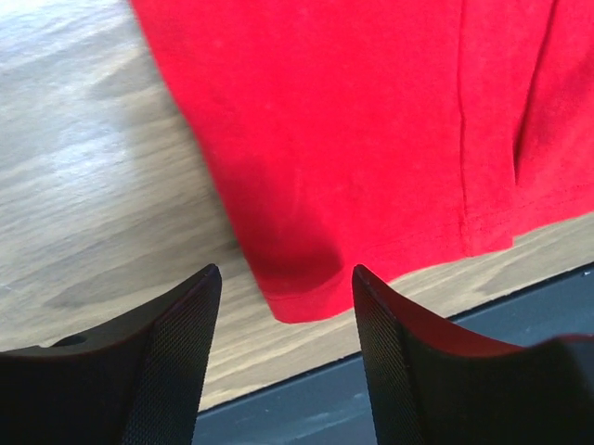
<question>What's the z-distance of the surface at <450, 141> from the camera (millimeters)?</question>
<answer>About 141 mm.</answer>
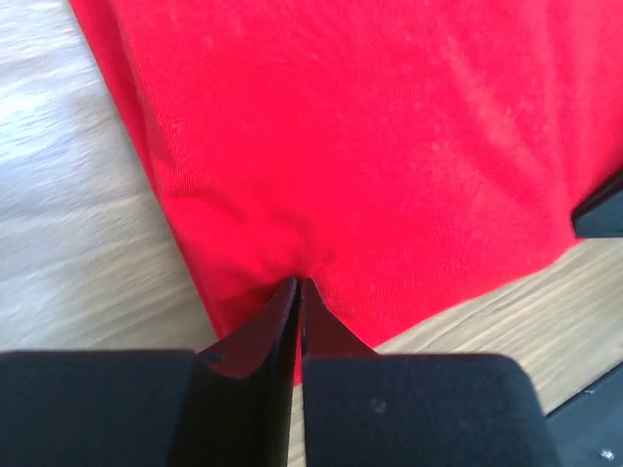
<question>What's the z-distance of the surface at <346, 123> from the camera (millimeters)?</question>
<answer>About 140 mm.</answer>
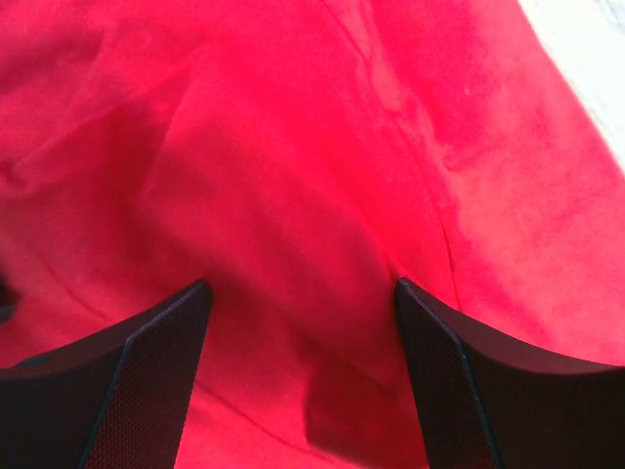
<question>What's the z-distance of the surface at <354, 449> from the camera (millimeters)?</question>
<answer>About 156 mm.</answer>
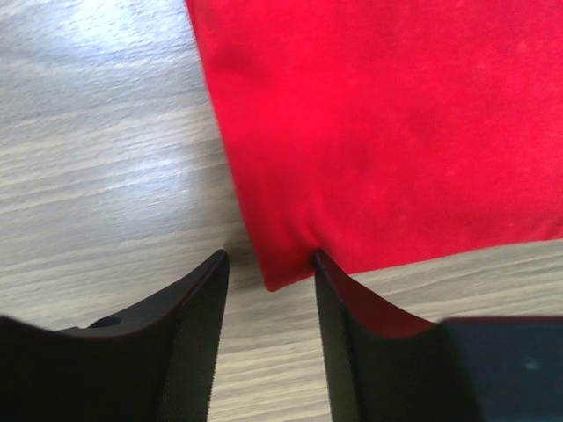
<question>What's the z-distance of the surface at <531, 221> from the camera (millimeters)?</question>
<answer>About 147 mm.</answer>
